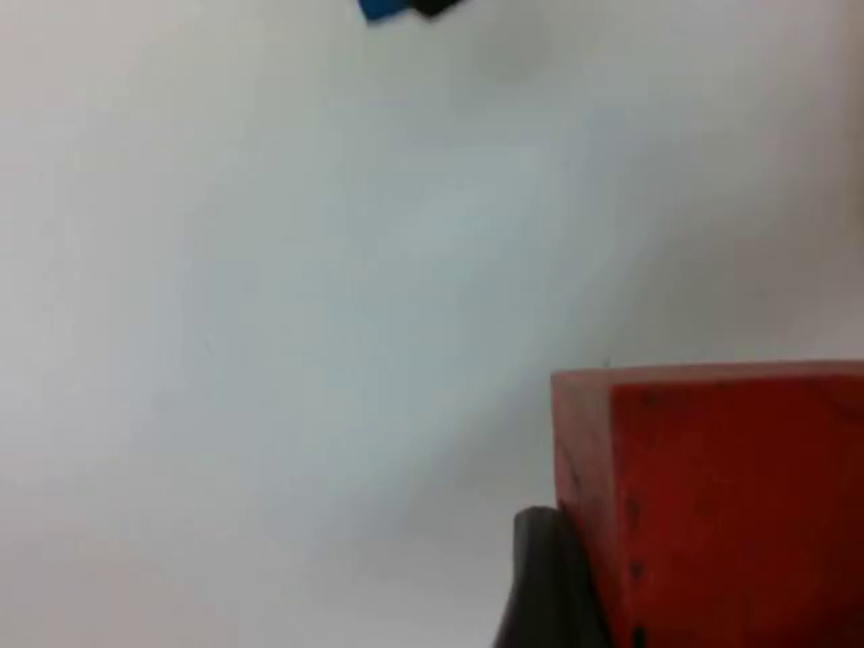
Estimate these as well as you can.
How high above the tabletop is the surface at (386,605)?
Its height is 0 mm.

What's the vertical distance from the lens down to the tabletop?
It's 261 mm up.

